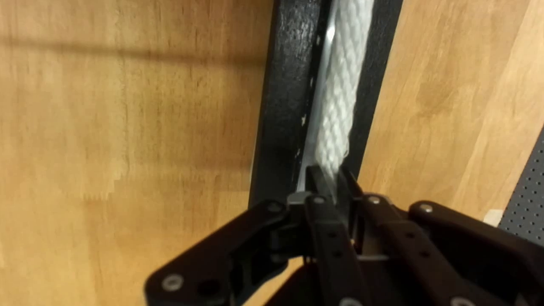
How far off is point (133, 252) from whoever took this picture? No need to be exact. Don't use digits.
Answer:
Two hundred fifty-two millimetres
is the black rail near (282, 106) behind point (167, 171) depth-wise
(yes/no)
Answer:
No
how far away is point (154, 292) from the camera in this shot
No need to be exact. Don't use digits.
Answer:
Seventy-nine millimetres
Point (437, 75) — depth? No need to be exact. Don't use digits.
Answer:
Two hundred fifty-three millimetres
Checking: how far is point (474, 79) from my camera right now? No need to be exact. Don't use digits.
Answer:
Two hundred sixty-two millimetres
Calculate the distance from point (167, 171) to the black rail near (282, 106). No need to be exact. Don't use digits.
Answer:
One hundred ten millimetres
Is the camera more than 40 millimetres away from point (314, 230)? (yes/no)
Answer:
Yes
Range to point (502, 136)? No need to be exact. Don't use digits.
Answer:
Two hundred ninety-two millimetres
